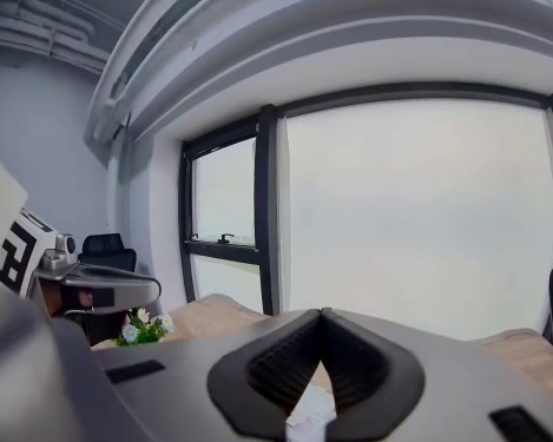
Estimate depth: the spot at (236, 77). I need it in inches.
30.1 in
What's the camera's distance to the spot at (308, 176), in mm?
943 mm
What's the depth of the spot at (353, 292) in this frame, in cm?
82.5 cm
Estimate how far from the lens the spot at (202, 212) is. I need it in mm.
1460 mm
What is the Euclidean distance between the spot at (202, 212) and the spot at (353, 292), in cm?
125.6 cm
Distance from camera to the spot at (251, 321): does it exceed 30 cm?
yes
